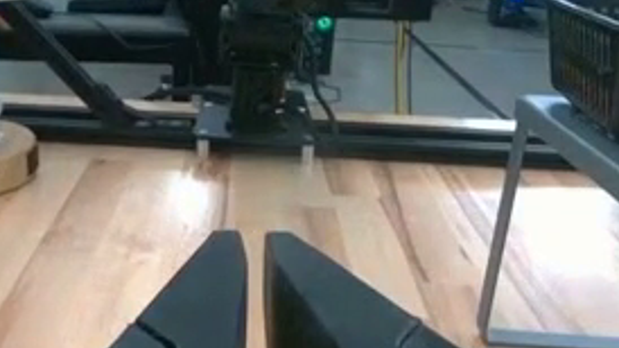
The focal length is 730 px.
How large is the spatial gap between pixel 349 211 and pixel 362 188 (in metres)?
0.06

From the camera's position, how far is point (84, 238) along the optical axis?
1.803 ft

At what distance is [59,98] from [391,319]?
0.79 meters

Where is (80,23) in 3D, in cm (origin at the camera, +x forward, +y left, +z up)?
(108.1, 35.4, 23.2)

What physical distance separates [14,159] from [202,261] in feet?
1.92

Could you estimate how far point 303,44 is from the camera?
766mm

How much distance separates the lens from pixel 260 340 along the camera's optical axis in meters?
0.10

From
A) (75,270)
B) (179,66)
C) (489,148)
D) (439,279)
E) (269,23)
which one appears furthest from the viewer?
(179,66)

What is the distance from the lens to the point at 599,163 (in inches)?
12.84

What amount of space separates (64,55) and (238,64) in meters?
0.18

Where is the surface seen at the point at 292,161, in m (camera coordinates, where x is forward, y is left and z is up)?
(0.756, 0.020, 0.013)

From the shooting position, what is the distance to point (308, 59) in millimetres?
807

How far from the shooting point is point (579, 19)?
1.196 feet

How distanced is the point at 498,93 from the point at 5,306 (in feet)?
11.04

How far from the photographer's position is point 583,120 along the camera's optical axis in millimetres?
375

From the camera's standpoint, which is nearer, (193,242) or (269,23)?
(193,242)

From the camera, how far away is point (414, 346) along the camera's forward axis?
0.240 ft

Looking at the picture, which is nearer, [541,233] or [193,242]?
[193,242]

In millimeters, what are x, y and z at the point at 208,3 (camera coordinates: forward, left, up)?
(1079, 152, 256)

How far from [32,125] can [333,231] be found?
0.35m

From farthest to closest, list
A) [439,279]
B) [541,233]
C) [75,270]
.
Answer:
[541,233]
[439,279]
[75,270]

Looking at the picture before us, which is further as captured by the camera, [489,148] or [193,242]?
[489,148]

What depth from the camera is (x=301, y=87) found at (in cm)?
86.3
